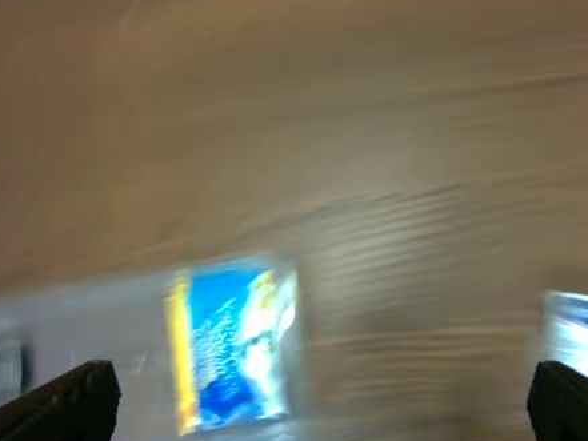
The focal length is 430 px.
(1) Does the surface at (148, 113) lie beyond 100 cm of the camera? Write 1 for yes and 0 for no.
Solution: 0
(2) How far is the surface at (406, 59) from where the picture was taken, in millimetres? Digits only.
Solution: 412
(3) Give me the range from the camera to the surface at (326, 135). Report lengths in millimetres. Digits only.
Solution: 410
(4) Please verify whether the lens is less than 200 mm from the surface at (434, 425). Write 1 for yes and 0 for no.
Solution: 0
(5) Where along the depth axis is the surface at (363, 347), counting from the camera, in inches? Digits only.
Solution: 14.6
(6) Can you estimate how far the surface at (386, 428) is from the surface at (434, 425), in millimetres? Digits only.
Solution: 40
